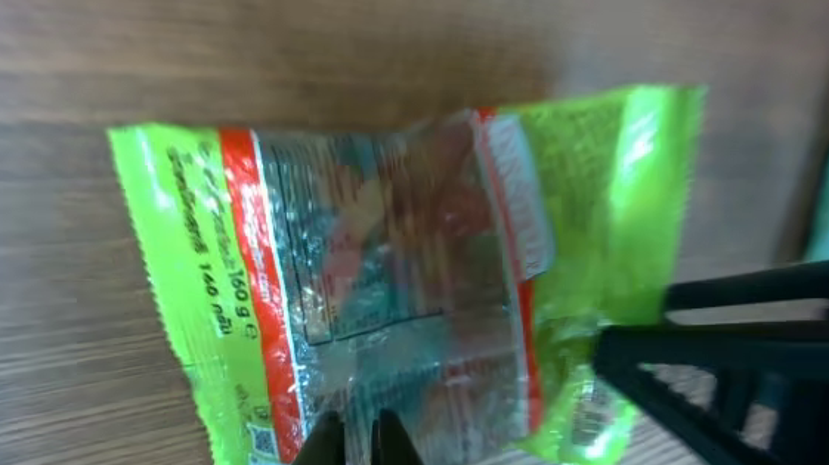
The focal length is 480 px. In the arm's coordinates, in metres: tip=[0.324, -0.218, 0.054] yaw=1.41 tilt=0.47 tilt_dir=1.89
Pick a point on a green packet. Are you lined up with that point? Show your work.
Green packet: at (395, 270)
Spot straight below the gripper: (292, 351)
Gap right in the image ≈ 0.031 m
Gap up in the image ≈ 0.021 m
Image right, in the arm's axes = (cos(yaw), sin(yaw)) = (cos(1.41), sin(1.41)) = (0.160, 0.987)
Image up, in the arm's axes = (-sin(yaw), cos(yaw)) = (-0.987, 0.160)
Move = gap right × image right + gap up × image up = 0.031 × (0.160, 0.987) + 0.021 × (-0.987, 0.160) = (-0.016, 0.034) m
New position = tip + move = (0.324, -0.218) + (-0.016, 0.034) = (0.308, -0.184) m
Length of the move = √((-0.016)² + 0.034²) = 0.038 m
Lined up (within 0.02 m)? 0.038 ≥ 0.02, so no
